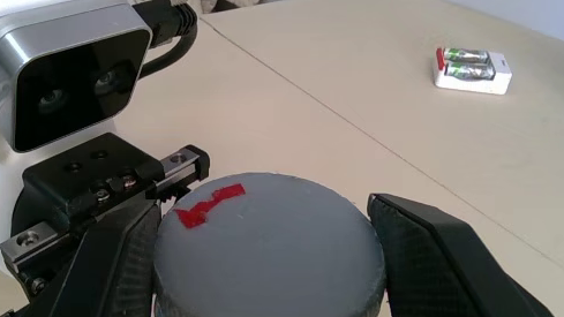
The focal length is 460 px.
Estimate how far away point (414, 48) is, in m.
0.577
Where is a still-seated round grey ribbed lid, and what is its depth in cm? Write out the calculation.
Pixel: (265, 265)
Edges: (156, 272), (383, 272)
Apparent size = 383 - 156 = 227 px
True size ≈ 4.5 cm
Distance from the camera = focal length × true size / apparent size = 460 × 4.5 / 227 = 9.1 cm
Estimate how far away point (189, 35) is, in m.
0.180
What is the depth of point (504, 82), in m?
0.477
